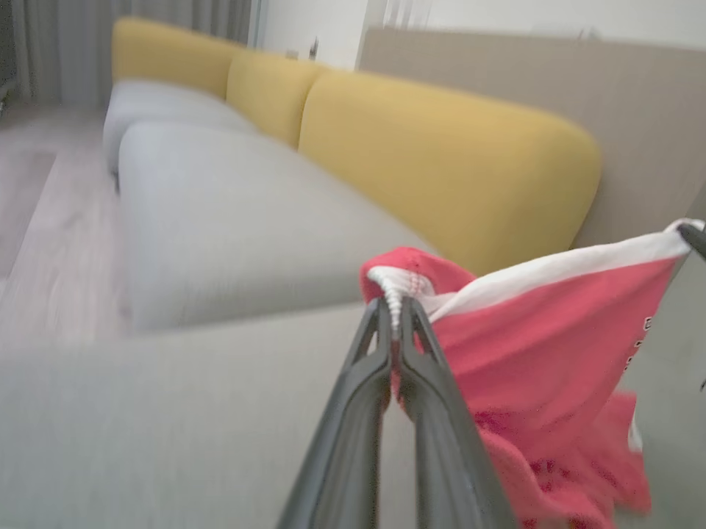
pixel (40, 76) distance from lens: 2.690 metres
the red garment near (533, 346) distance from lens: 0.187 metres
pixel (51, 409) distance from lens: 0.252 metres
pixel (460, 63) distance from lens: 1.228 metres
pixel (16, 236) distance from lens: 1.142 metres
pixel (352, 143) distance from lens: 1.213 metres
